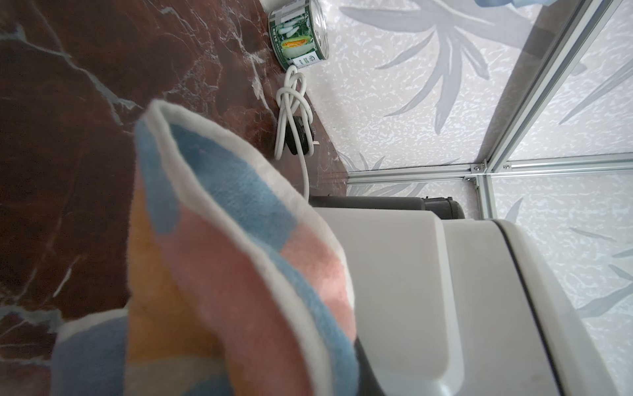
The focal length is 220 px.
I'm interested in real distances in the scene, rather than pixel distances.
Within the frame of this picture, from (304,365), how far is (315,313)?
0.037 feet

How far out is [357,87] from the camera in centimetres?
44.6

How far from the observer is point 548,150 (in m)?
0.537

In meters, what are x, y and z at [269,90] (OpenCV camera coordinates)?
(-0.062, -0.135, 0.302)

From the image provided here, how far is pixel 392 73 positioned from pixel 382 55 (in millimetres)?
42

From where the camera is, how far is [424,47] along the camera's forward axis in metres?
0.359

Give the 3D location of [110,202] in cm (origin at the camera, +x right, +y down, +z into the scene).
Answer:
(-12.8, 0.3, 13.9)

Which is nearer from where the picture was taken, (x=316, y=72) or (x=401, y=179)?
(x=316, y=72)

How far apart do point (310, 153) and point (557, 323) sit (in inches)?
10.67

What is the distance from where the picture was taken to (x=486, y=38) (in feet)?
1.099

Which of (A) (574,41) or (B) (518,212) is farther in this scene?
(B) (518,212)

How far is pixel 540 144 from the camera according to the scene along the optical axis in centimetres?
52.6

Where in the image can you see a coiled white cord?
(291, 103)

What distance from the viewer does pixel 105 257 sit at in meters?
0.136

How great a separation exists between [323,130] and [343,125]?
0.089 meters

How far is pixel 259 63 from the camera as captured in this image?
0.929 ft

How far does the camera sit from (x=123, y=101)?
0.481 feet

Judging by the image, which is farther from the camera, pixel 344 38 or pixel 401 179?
pixel 401 179
